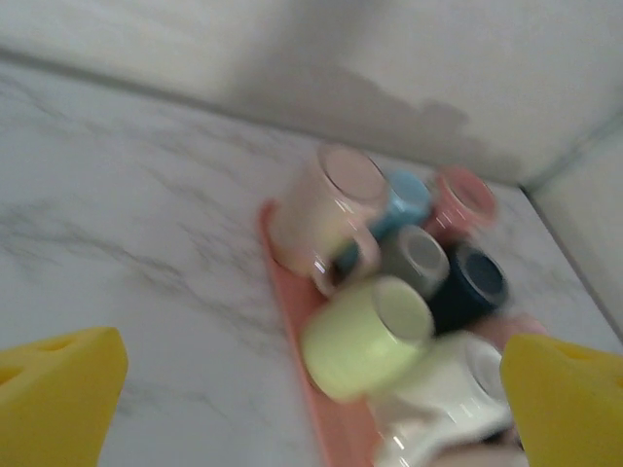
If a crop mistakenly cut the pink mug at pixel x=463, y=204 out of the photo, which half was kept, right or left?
Left
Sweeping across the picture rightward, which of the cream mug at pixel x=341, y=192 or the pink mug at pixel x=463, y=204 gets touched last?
The pink mug
